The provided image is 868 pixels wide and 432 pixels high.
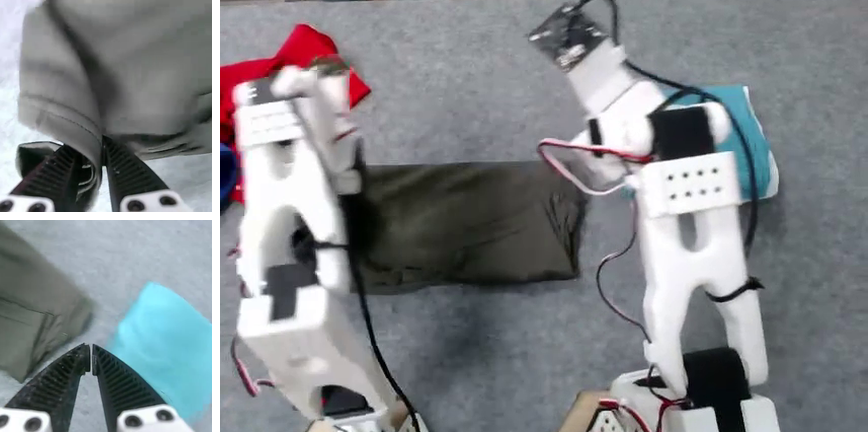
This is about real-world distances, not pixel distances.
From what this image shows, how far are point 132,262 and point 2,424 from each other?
0.885 feet

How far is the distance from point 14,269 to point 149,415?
245mm

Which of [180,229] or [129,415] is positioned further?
[180,229]

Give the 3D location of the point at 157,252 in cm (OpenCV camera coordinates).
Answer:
(7.9, -11.3, 30.8)

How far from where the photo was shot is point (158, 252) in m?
0.309

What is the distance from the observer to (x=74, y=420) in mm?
277

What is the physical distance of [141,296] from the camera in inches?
10.98

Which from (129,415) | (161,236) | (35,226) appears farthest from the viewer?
(161,236)

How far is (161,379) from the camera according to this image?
0.269m

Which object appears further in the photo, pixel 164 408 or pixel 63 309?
pixel 63 309

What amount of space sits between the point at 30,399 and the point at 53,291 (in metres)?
0.201

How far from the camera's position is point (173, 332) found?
0.275 meters

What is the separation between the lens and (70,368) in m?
0.111

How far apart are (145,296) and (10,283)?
177mm

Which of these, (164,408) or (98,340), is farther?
(98,340)

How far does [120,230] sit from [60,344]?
0.604ft

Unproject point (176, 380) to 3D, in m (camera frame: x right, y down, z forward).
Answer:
(0.095, 0.073, 0.276)

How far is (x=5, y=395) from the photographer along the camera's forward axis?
0.252 m

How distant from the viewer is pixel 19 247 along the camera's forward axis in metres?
0.254

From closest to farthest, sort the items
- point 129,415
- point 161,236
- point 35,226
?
point 129,415 → point 35,226 → point 161,236

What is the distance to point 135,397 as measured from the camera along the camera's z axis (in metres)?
0.090

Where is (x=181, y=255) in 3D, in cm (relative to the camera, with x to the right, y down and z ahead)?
(12.0, -11.1, 32.0)

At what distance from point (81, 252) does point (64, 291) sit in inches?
2.40
